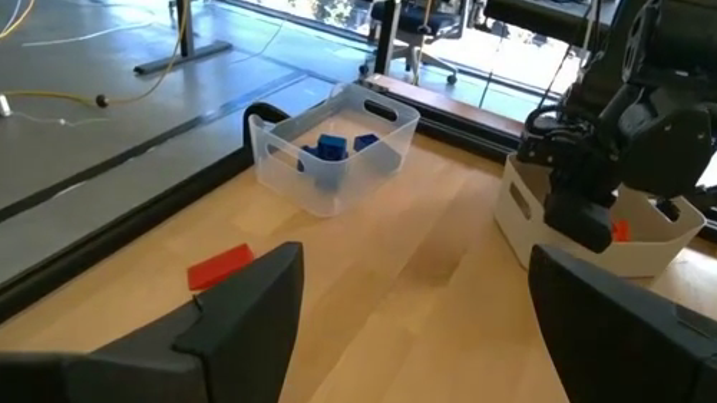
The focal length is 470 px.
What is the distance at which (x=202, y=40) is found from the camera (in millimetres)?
3442

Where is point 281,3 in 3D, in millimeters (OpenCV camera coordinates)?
(-652, -1689, 3912)

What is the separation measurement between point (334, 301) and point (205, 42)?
3.412 meters

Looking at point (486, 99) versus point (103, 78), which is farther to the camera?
point (486, 99)

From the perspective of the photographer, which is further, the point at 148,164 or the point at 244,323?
the point at 148,164

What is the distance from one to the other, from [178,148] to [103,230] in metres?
1.893

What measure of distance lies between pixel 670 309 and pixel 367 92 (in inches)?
24.83

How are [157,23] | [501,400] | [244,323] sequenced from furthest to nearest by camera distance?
[157,23]
[501,400]
[244,323]

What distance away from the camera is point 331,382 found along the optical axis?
385mm

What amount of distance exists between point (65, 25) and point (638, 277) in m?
3.918

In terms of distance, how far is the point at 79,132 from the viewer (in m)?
2.230

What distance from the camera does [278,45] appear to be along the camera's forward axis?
11.747ft

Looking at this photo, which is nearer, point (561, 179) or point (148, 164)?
point (561, 179)

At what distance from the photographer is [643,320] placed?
0.219 ft

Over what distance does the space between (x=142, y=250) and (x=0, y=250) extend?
147.1 cm

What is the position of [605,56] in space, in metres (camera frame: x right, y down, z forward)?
(0.311, -0.182, 0.565)

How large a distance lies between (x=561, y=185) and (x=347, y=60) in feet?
10.547

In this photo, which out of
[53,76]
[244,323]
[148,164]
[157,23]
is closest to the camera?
[244,323]

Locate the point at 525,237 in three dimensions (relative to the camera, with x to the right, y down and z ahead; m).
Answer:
(0.188, 0.040, 0.516)

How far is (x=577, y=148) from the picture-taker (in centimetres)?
45.8

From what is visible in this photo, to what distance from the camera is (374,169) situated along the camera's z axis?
1.951ft

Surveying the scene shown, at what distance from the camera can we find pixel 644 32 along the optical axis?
0.387 m

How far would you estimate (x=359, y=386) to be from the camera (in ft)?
1.266
